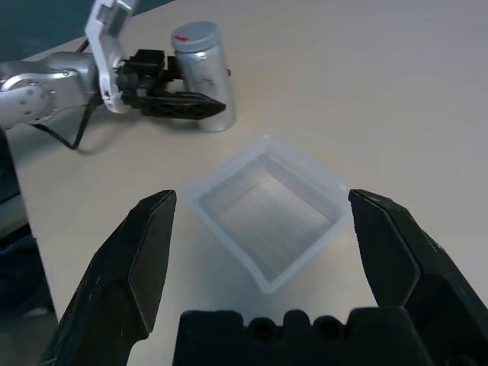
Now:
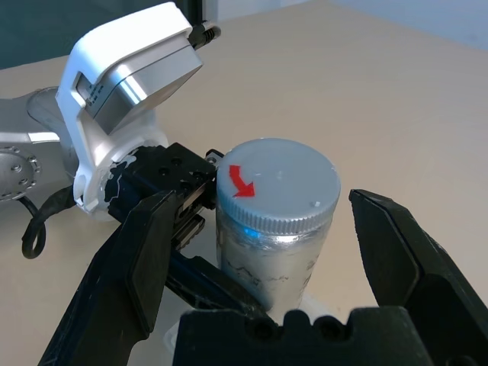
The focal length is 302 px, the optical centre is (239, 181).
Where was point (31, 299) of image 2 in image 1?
[94, 191]
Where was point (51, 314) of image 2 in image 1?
[107, 200]
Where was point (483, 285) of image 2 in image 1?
out of view
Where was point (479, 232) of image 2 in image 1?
out of view
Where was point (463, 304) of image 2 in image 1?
on the gripper
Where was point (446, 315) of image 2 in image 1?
on the gripper
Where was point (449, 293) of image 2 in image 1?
on the gripper
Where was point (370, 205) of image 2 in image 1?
on the gripper
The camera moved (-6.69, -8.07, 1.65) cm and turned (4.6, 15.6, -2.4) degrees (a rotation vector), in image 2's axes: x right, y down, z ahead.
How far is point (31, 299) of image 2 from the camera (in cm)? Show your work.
Match in image 1: (94, 191)
Lens distortion: small
Corrected for the turn = (94, 191) rotated by (-4.6, -15.6, 2.4) degrees = (-28, 211)
Disparity in y = 211 - 299 = -88 px
Pixels from centre = 211 - 181 = 30 px
Depth = (focal length × move down - pixels from centre × move ahead) / disparity = (302 × (-8.07) - 30 × 1.65) / (-88) = (-2437.14 - 49.5) / (-88) = -2486.64 / (-88) = 28.3 cm
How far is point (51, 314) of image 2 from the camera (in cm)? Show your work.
Match in image 1: (107, 200)
Lens distortion: small
Corrected for the turn = (107, 200) rotated by (-4.6, -15.6, 2.4) degrees = (-11, 222)
Disparity in y = 222 - 314 = -92 px
Pixels from centre = 222 - 181 = 41 px
Depth = (focal length × move down - pixels from centre × move ahead) / disparity = (302 × (-8.07) - 41 × 1.65) / (-92) = (-2437.14 - 67.65) / (-92) = -2504.79 / (-92) = 27.2 cm
